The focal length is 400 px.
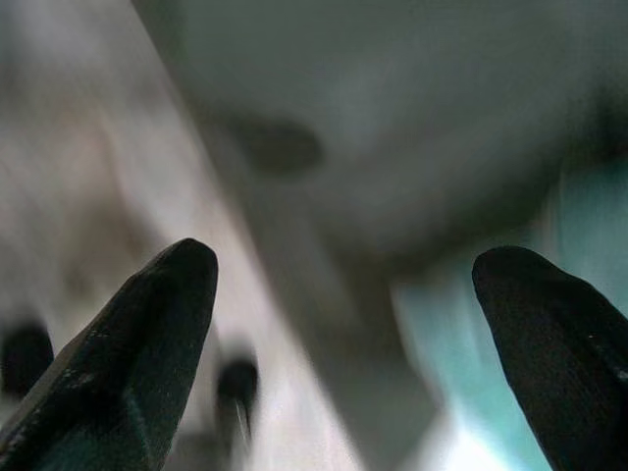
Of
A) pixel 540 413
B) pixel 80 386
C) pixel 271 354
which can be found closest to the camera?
pixel 80 386

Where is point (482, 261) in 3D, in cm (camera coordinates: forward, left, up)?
(9.9, -4.2, -0.7)

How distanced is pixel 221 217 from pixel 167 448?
0.611 meters

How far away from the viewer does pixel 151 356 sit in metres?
0.063

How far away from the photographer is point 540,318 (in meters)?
0.073

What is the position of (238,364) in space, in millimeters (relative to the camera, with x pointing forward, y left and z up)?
(646, 122, -215)

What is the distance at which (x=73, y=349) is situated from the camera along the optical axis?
0.061 meters

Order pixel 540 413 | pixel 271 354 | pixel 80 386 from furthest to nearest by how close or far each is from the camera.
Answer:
pixel 271 354 > pixel 540 413 > pixel 80 386

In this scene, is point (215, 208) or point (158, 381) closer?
point (158, 381)

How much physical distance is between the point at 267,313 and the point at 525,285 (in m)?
0.604

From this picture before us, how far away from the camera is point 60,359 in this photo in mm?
60

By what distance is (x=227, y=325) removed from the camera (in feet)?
2.141

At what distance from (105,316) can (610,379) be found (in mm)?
80

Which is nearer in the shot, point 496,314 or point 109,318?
point 109,318

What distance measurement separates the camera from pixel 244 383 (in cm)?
64.1

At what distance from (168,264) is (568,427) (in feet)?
0.258

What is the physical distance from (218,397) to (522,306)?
0.642 metres

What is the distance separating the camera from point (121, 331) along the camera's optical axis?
6.2 centimetres

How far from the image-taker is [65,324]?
629mm

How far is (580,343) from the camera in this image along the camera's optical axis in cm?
6.3

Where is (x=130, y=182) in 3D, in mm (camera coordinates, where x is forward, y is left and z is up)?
(664, 305, 83)

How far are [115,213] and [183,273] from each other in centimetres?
65.3
